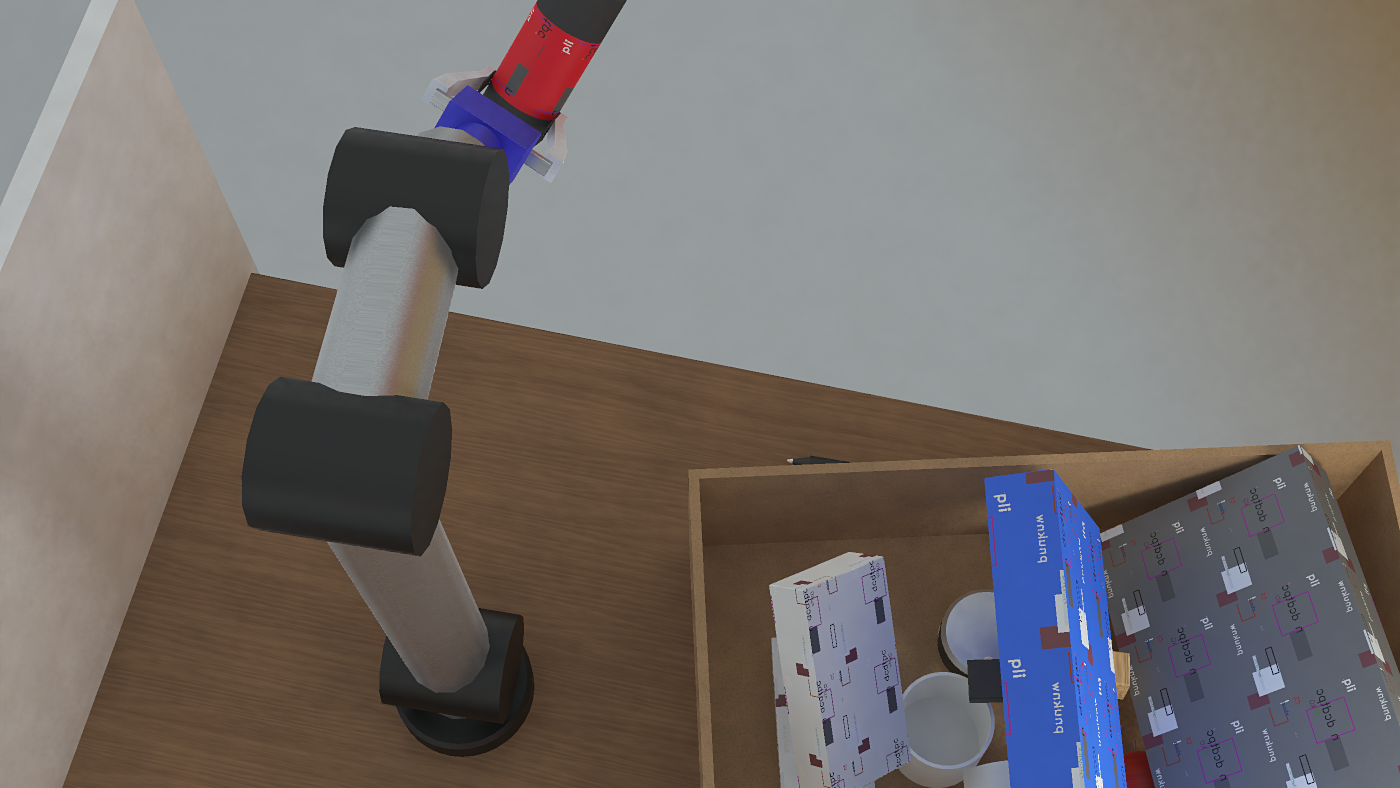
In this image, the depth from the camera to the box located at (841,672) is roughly 1.43 metres.
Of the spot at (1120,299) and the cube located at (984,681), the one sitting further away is the spot at (1120,299).
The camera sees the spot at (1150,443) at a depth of 2.50 metres.
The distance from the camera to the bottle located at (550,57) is 1.40 metres.
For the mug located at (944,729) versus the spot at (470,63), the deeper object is the spot at (470,63).
